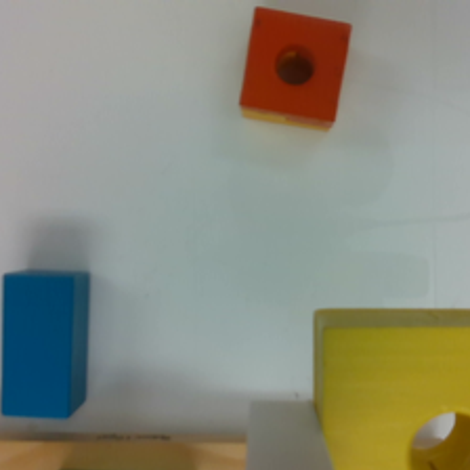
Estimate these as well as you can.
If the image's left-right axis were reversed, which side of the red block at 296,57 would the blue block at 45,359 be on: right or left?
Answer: right
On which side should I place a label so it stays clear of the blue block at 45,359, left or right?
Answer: right
